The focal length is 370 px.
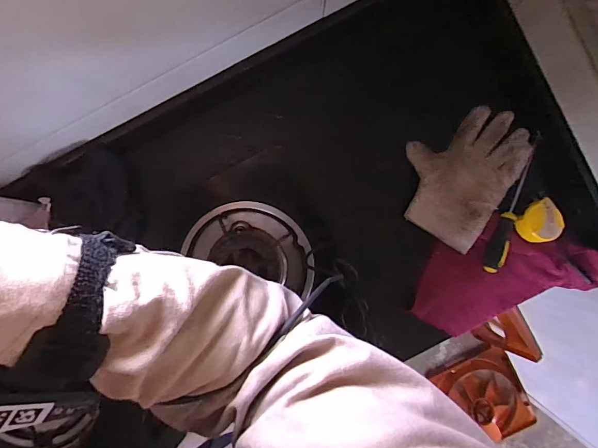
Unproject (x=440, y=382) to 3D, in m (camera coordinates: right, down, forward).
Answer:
(0.549, 0.617, 1.454)

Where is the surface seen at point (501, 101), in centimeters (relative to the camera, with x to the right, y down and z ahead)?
(33.0, -19.9, 61.1)

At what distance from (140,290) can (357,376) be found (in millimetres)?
143

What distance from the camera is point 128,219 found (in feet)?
2.04

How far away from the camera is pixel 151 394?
0.23m

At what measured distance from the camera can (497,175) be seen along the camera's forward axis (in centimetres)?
63.8

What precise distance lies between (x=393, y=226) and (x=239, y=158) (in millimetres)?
302

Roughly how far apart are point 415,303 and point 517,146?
1.029 feet

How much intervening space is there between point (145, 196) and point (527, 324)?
1111mm

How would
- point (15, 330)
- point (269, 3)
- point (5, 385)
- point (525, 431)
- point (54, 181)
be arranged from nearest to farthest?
1. point (15, 330)
2. point (5, 385)
3. point (269, 3)
4. point (54, 181)
5. point (525, 431)

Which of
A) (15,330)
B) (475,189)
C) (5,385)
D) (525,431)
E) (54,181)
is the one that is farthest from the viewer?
(525,431)

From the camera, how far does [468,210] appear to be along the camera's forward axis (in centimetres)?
64.6

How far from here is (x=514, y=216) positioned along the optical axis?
64.3cm

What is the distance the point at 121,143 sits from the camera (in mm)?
591

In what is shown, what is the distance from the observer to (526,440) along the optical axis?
4.982 ft

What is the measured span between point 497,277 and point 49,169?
2.494 ft

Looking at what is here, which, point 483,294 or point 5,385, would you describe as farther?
point 483,294

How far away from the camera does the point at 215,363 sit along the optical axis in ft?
0.79

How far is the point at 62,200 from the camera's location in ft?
1.94

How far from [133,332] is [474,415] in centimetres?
158.0

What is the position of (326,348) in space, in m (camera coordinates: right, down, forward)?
(0.018, 0.083, 0.249)

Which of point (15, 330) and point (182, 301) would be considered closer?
point (15, 330)

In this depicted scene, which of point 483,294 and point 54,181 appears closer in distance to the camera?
point 54,181
